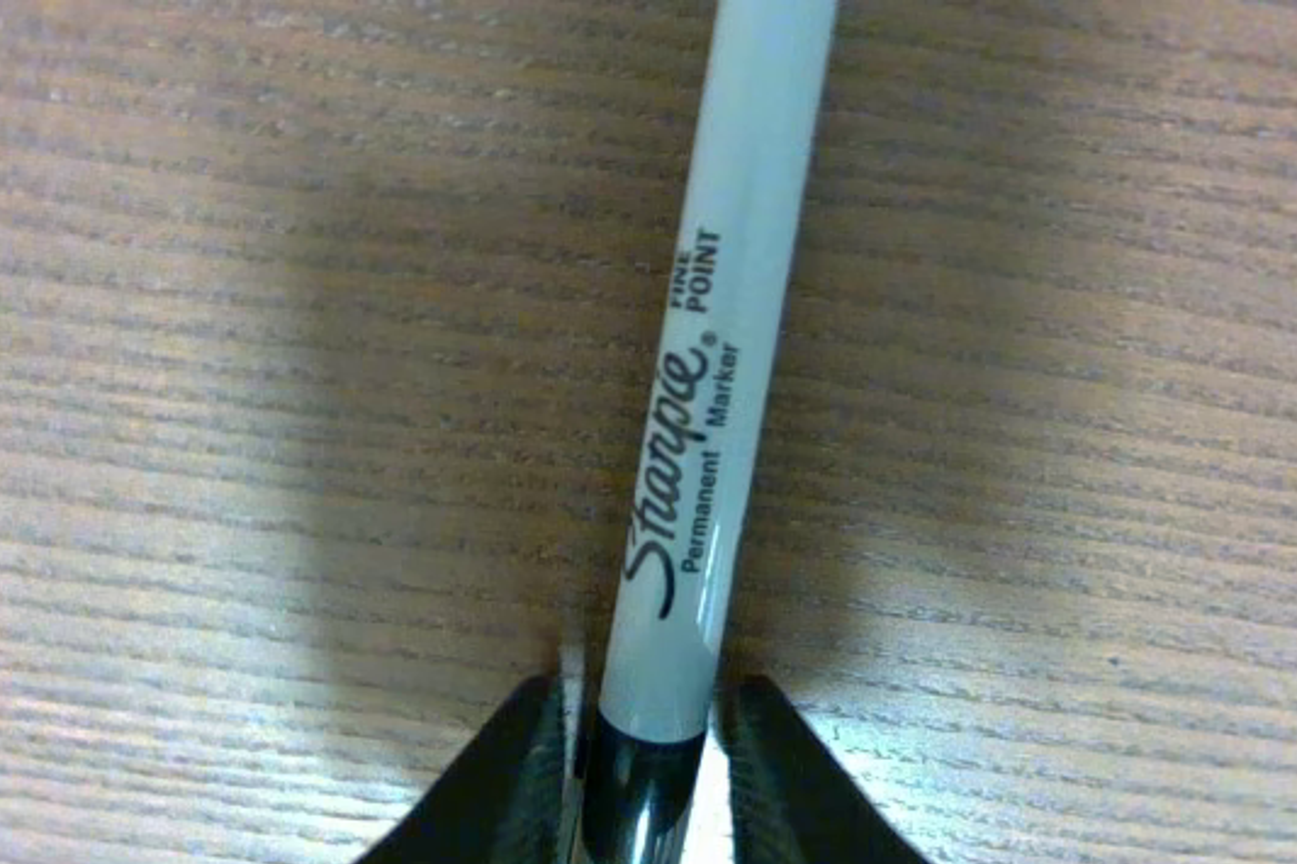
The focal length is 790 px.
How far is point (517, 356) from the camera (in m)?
0.088
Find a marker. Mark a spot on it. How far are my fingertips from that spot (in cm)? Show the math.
Where the fingertips would meet: pixel (633, 719), depth ≈ 9.5 cm
Marker: pixel (723, 293), depth ≈ 7.4 cm
Forward = object depth − fingertip depth = 7.4 − 9.5 = -2.1 cm
Right of the fingertips ≈ 0.9 cm
Down from the fingertips ≈ -4.7 cm
Straight-line distance = √(forward² + right² + down²) = √((-2.1)² + 0.9² + (-4.7)²) = 5.2 cm
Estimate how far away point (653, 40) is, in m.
0.081
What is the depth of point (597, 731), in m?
0.088
